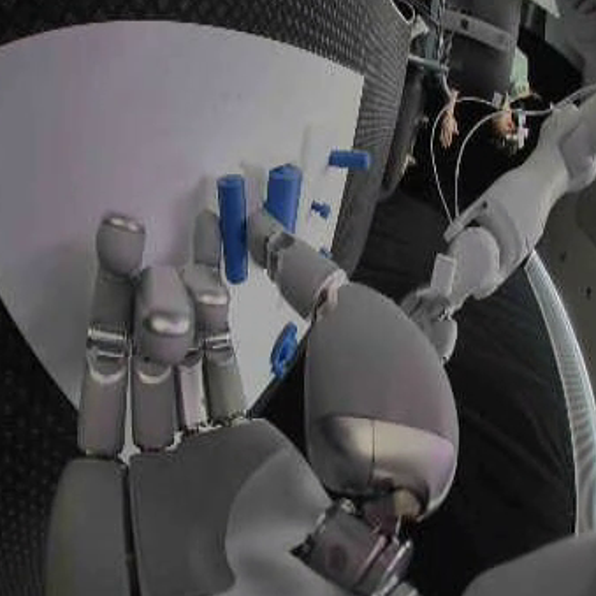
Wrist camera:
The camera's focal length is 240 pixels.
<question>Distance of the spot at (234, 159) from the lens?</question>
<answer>135 mm.</answer>
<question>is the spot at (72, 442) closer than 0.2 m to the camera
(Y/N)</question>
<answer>Y.</answer>
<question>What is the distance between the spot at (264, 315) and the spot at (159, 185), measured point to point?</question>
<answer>183 mm.</answer>
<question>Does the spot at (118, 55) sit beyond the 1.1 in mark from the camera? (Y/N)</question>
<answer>Y.</answer>
